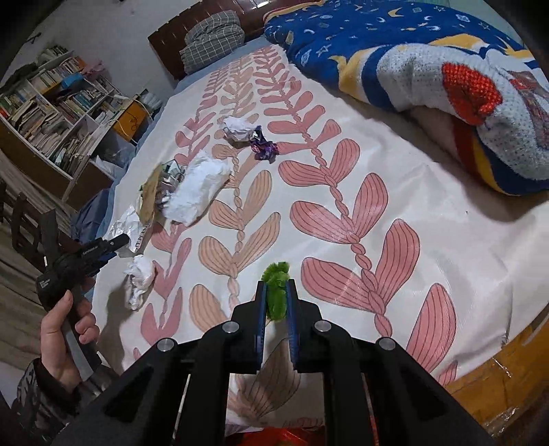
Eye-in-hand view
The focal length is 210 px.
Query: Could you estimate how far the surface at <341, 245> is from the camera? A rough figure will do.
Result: The z-distance from the camera to the surface at <341, 245> is 0.18 m.
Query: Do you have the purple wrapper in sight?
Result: Yes.
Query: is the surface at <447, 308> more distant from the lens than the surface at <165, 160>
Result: No.
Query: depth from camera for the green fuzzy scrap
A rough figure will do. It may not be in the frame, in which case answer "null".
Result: The distance between the camera and the green fuzzy scrap comes out to 0.12 m.
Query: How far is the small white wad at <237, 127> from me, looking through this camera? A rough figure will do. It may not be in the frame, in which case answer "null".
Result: The range from the camera to the small white wad at <237, 127> is 0.31 m.
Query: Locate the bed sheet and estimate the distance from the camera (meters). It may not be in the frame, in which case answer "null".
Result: <446, 240>, 0.12 m
